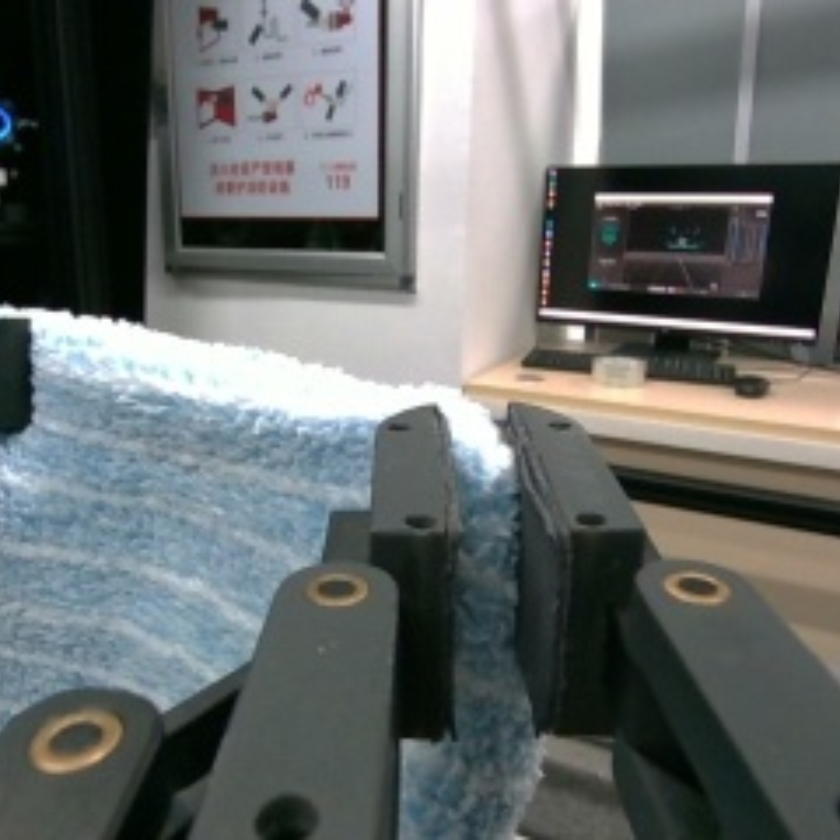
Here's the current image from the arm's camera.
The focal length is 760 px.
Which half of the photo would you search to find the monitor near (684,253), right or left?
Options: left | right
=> right
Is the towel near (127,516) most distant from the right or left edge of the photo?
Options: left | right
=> right
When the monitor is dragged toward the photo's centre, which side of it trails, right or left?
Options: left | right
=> right
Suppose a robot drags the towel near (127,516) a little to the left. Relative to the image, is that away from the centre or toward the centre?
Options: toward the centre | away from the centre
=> away from the centre
